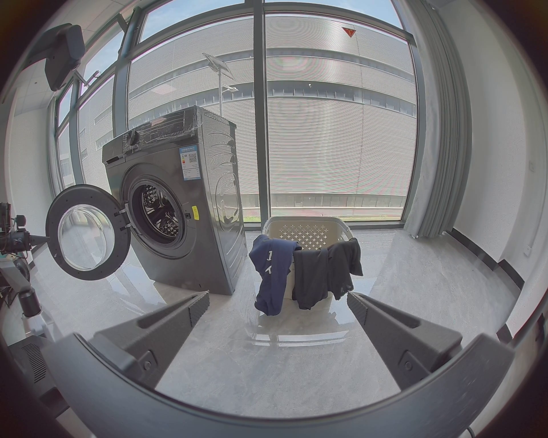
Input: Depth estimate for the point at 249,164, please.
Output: 45.3 inches
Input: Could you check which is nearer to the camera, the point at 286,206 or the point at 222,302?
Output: the point at 222,302
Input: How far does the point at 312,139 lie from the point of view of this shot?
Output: 42.6 inches
